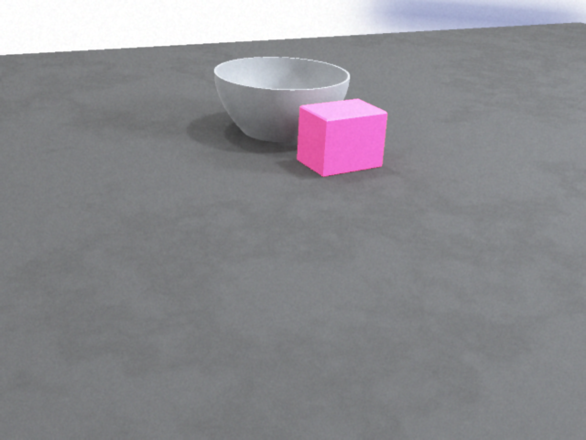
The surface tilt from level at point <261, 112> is 69°.
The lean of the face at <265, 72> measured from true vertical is 14°.
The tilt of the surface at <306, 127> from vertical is 0°.
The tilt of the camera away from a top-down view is 65°.
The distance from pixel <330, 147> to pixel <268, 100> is 2.6 inches.
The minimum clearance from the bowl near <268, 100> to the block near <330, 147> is 0.6 inches.
